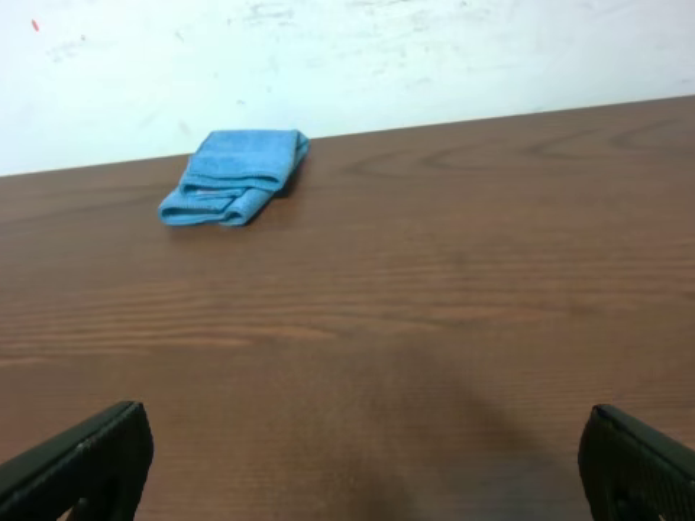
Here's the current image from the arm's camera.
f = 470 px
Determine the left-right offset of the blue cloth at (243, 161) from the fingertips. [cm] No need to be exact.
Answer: left 12 cm
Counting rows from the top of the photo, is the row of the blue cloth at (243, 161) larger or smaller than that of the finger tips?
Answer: smaller
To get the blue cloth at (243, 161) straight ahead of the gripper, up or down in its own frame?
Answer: down
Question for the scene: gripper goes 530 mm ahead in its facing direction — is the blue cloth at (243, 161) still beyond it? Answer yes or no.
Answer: no
